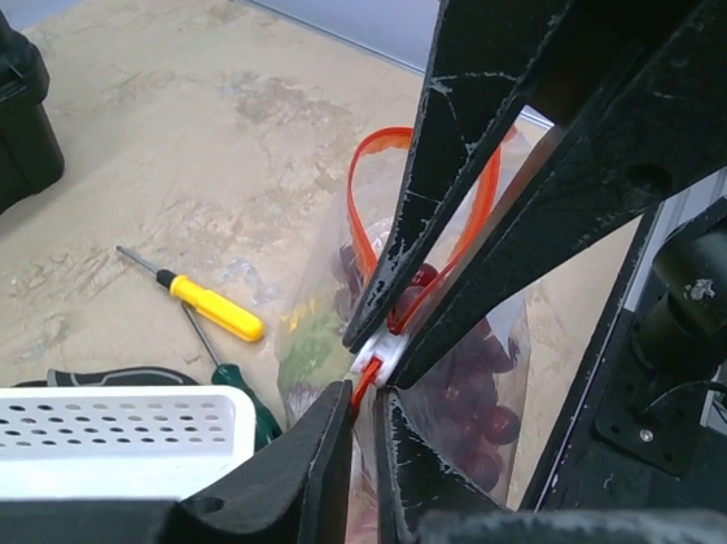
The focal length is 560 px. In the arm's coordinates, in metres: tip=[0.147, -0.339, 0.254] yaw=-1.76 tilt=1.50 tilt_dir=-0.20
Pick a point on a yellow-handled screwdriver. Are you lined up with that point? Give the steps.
Yellow-handled screwdriver: pixel (233, 319)
Going straight down, the gripper lands at: (364, 395)
Offset right in the picture ≈ -0.095 m
Offset up in the picture ≈ 0.176 m
Picture right, in the arm's axes = (cos(yaw), sin(yaw)) = (cos(-1.76), sin(-1.76)) = (-0.188, -0.982)
Picture up, in the arm's axes = (-sin(yaw), cos(yaw)) = (0.982, -0.188)
Move = offset right · picture right + offset up · picture up = -0.095 · (-0.188, -0.982) + 0.176 · (0.982, -0.188) = (0.191, 0.060) m
Goal = tip + move = (0.147, -0.339) + (0.191, 0.060) = (0.338, -0.279) m
Distance to move = √(0.191² + 0.060²) = 0.200 m
Lined up (within 0.02 m)? 0.200 ≥ 0.02, so no
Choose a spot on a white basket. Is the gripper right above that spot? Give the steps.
White basket: pixel (77, 442)
Going straight down, the gripper lands at: (364, 395)
Offset right in the picture ≈ -0.174 m
Offset up in the picture ≈ 0.073 m, ignoring height (the point only appears below the landing spot because of the viewpoint)
Picture right, in the arm's axes = (cos(yaw), sin(yaw)) = (cos(-1.76), sin(-1.76)) = (-0.188, -0.982)
Picture up, in the arm's axes = (-sin(yaw), cos(yaw)) = (0.982, -0.188)
Move = offset right · picture right + offset up · picture up = -0.174 · (-0.188, -0.982) + 0.073 · (0.982, -0.188) = (0.104, 0.157) m
Goal = tip + move = (0.147, -0.339) + (0.104, 0.157) = (0.251, -0.182) m
Distance to move = √(0.104² + 0.157²) = 0.188 m
Lined up (within 0.02 m)? 0.188 ≥ 0.02, so no
